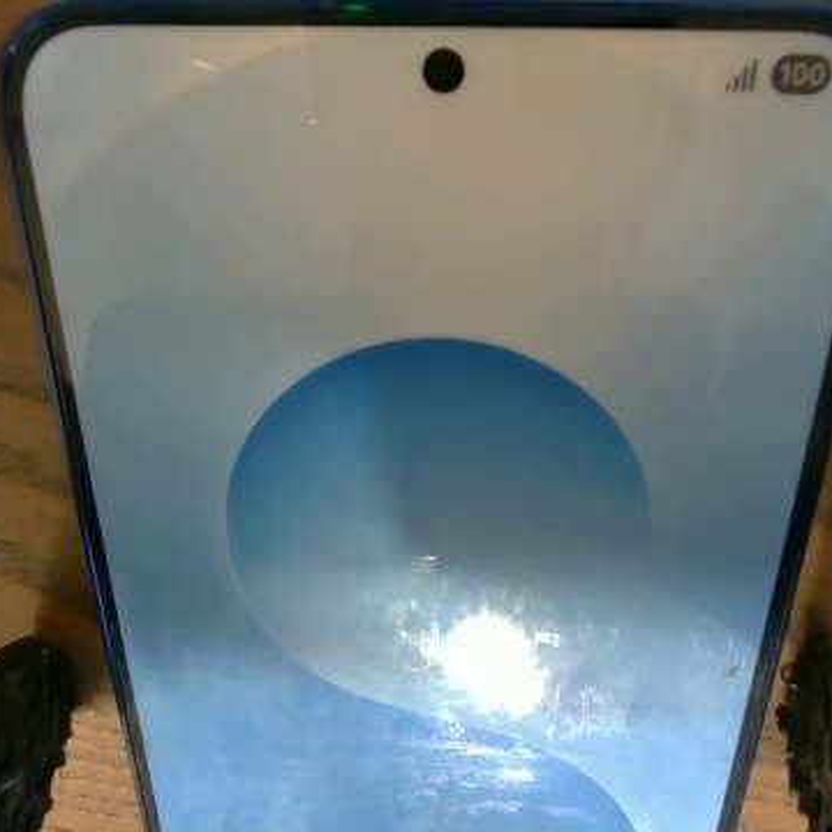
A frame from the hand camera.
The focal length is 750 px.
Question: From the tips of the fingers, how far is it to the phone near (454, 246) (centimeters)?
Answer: 5.6

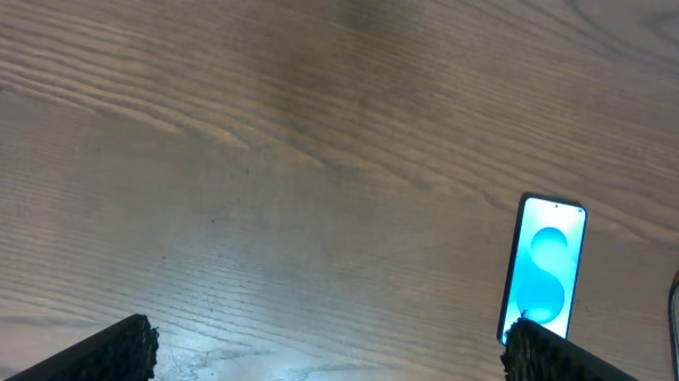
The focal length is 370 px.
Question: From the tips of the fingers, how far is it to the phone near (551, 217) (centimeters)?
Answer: 37.2

